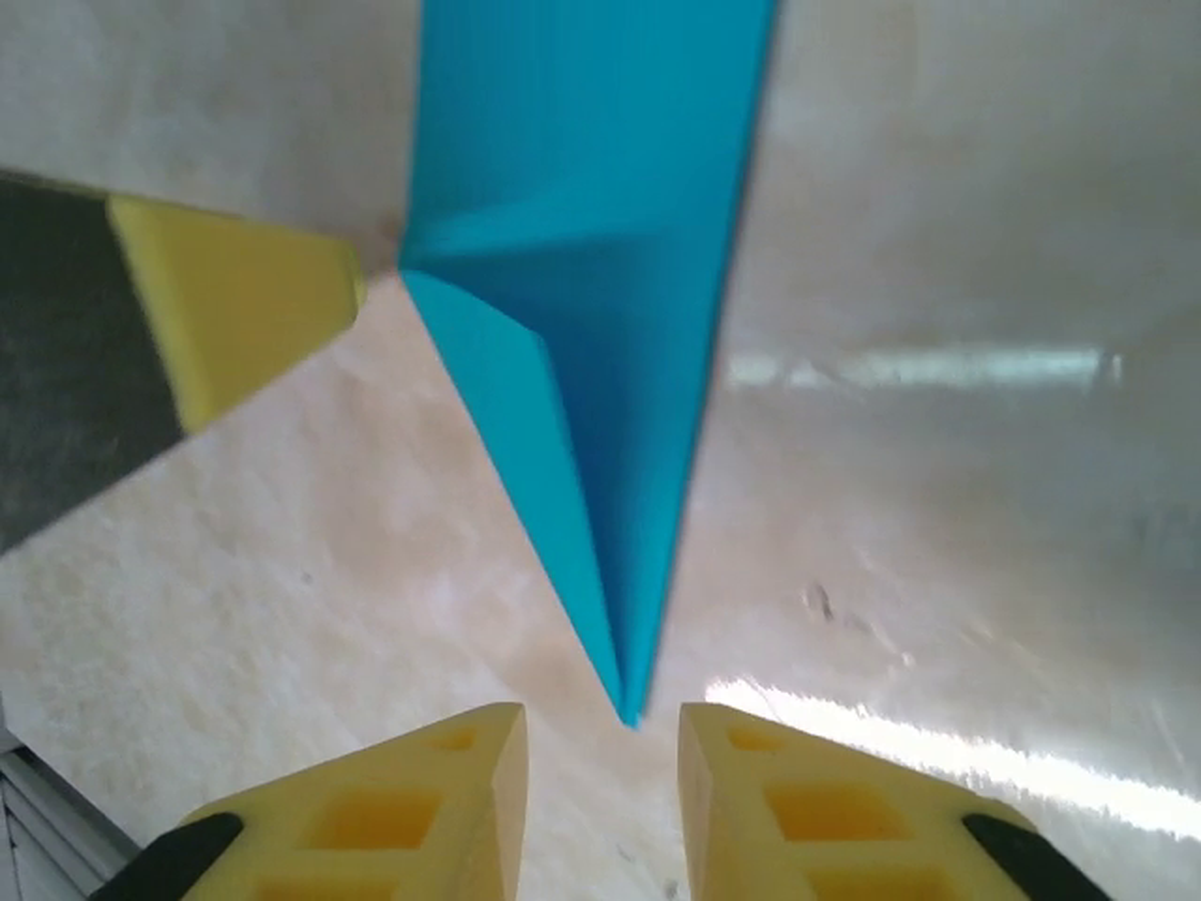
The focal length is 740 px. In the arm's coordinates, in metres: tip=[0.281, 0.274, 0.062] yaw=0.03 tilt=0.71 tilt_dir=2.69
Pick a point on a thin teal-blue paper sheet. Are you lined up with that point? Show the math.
Thin teal-blue paper sheet: pixel (586, 126)
Where the gripper would land if lowered straight down: (790, 611)
Offset right in the picture ≈ -0.046 m
Offset up in the picture ≈ 0.095 m
Picture right, in the arm's axes = (cos(yaw), sin(yaw)) = (cos(0.03), sin(0.03)) = (1.000, 0.030)
Picture up, in the arm's axes = (-sin(yaw), cos(yaw)) = (-0.030, 1.000)
Move = offset right × picture right + offset up × picture up = -0.046 × (1.000, 0.030) + 0.095 × (-0.030, 1.000) = (-0.049, 0.094) m
New position = tip + move = (0.281, 0.274) + (-0.049, 0.094) = (0.232, 0.368) m
Length of the move = √((-0.049)² + 0.094²) = 0.106 m
Lined up (within 0.02 m)? 0.106 ≥ 0.02, so no
